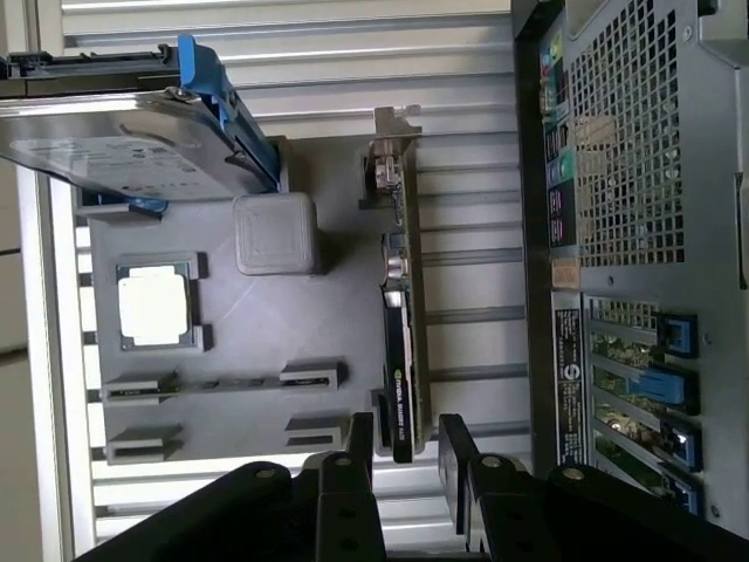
The real width of the grey block is roughly 2.9 centimetres.
The segment joining the gpu located at column 399, row 327 and the processor chip located at column 153, row 302 has a length of 16.2 centimetres.
The distance from the grey block located at column 275, row 232 to the grey holder tray located at column 259, row 338 is 15.4 centimetres.
The camera sees the grey holder tray at a depth of 30.4 centimetres.
